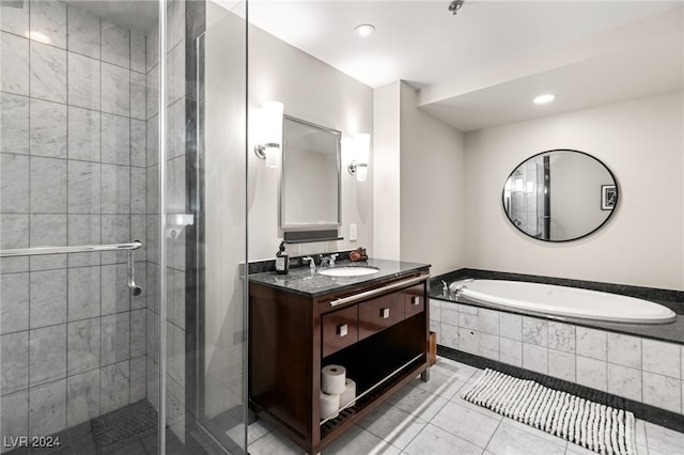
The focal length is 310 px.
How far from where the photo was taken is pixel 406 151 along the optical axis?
2721 mm

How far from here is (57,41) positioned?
1072 mm

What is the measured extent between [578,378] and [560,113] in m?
2.40

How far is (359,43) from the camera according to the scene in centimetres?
212

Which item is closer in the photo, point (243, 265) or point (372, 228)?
point (243, 265)

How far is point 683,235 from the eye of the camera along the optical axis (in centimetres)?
250

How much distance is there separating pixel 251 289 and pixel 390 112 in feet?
6.19

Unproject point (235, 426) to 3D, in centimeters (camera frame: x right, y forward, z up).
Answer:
(-47, 137, -87)

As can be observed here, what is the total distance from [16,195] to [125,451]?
1003 mm

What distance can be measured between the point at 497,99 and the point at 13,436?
349cm

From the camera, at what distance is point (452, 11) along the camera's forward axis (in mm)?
1790

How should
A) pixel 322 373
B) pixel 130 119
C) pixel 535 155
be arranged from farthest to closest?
pixel 535 155 → pixel 322 373 → pixel 130 119

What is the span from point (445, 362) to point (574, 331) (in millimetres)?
943

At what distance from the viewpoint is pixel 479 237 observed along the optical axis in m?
3.60

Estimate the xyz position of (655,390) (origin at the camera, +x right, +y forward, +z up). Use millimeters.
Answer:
(1774, 1764, -922)

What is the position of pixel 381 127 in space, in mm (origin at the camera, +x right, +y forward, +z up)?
(342, 2736, 877)

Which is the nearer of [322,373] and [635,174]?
[322,373]

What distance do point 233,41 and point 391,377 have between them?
2033 millimetres

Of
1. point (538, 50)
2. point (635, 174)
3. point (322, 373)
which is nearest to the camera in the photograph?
point (322, 373)

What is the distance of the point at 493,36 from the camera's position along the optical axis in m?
2.05

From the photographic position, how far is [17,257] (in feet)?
3.42

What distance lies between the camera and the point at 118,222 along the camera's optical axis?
1.17 meters

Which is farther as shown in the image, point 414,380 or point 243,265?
point 414,380
